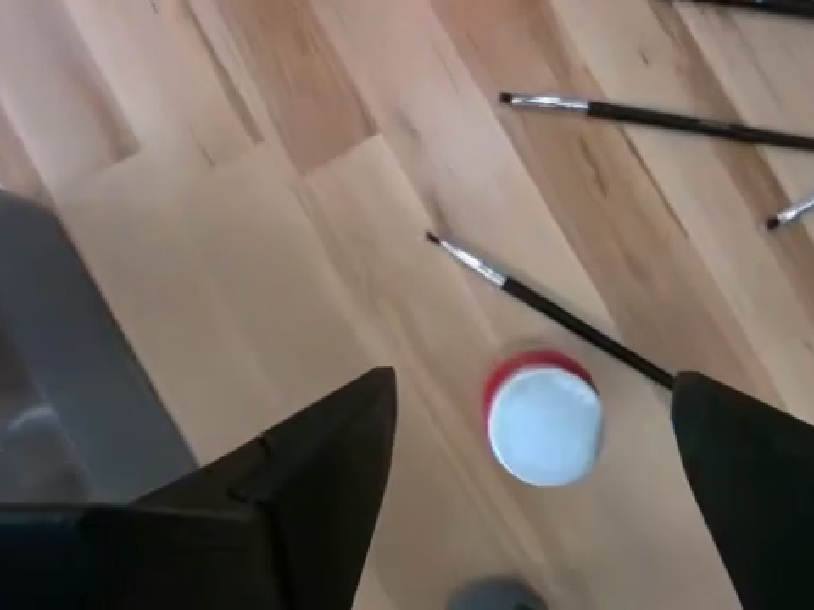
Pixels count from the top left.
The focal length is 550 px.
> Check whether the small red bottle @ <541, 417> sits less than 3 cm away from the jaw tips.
yes
